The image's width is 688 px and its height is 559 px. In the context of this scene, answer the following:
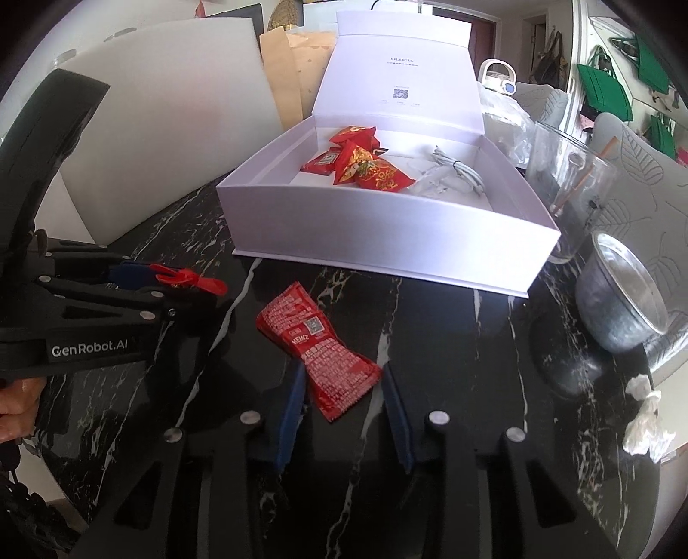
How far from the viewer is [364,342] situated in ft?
0.470

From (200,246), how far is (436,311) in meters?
0.194

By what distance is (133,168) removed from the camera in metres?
0.203

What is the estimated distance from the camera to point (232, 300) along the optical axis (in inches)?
6.45

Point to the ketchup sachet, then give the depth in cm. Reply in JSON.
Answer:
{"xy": [318, 346], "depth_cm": 13.1}

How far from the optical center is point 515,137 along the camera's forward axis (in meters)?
0.263

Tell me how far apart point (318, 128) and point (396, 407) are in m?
0.341

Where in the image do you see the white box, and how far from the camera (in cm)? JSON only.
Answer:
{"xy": [387, 232], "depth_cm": 15.1}

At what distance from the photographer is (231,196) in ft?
0.495

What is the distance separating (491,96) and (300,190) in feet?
1.190

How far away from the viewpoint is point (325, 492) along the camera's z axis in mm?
94

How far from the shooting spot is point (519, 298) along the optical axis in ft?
0.525

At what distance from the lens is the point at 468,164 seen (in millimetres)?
290

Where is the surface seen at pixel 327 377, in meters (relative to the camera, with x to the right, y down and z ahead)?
(-0.007, 0.038, 0.123)

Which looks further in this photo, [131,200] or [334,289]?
[131,200]

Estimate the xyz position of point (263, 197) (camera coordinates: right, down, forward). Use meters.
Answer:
(-0.048, -0.061, 0.148)

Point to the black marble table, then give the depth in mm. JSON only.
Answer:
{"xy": [452, 331], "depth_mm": 146}

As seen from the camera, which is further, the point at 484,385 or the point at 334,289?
the point at 334,289

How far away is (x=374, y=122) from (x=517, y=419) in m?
0.338

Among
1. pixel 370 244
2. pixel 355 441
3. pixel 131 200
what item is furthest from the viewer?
pixel 131 200
